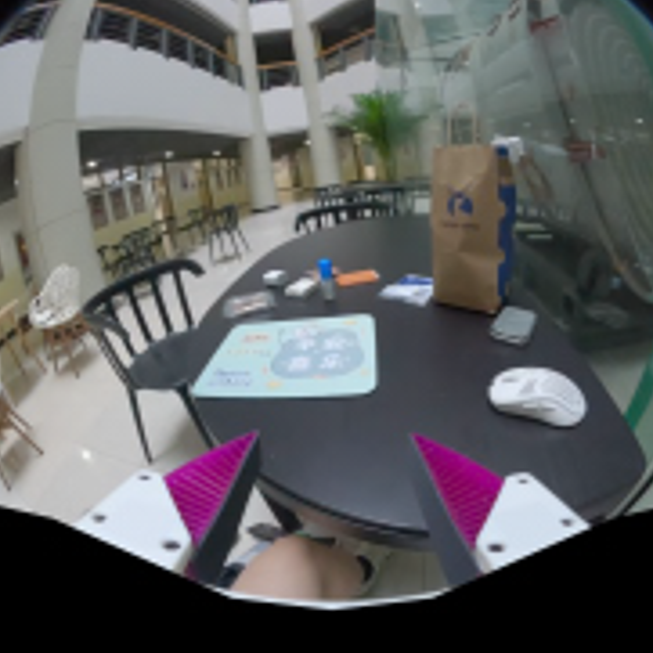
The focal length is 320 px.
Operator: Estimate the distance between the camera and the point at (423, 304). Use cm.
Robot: ~57.2 centimetres
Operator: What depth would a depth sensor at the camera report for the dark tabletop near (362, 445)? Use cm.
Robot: ~30.6 centimetres
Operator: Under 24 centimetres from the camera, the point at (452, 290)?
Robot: No
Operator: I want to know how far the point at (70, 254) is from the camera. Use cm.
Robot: ~249.6 centimetres
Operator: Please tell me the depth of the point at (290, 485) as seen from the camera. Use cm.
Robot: ~27.1 centimetres
